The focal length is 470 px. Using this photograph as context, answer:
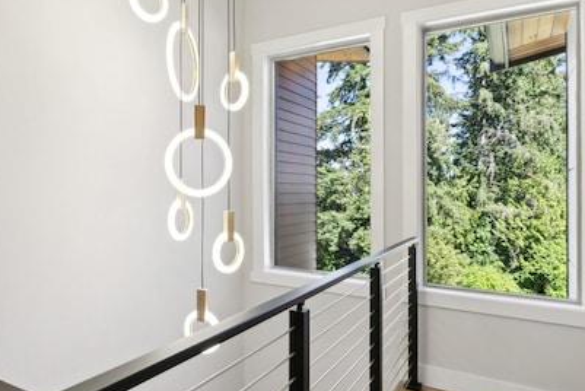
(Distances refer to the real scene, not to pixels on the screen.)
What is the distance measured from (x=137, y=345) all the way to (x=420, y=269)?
1.86 meters

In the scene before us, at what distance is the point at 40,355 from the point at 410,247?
2.13m

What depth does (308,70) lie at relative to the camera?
376cm

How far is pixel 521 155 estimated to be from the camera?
3.05 meters

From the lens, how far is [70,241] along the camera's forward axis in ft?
7.61

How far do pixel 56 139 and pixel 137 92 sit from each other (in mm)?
664

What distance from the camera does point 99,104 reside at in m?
2.50

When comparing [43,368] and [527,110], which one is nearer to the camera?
[43,368]

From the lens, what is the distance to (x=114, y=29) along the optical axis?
8.49ft

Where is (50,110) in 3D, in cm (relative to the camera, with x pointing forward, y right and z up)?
(221, -121, 43)

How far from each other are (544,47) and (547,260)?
48.6 inches

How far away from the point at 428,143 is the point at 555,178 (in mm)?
726

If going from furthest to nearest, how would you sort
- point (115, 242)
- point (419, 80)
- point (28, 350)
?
point (419, 80) > point (115, 242) > point (28, 350)

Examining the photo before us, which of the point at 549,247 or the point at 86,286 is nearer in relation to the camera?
the point at 86,286

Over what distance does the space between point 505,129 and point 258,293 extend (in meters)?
2.07

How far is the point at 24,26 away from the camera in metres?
2.08

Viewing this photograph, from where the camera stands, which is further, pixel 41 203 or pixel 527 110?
pixel 527 110

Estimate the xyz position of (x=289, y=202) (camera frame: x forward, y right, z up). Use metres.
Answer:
(3.87, -0.04, -0.06)

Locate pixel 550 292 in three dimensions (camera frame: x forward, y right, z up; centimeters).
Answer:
(295, 145, -56)

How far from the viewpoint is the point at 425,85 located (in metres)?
3.27

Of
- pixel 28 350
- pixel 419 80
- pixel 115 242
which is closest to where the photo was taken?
pixel 28 350

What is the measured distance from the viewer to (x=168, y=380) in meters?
3.01

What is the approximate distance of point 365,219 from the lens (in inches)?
138
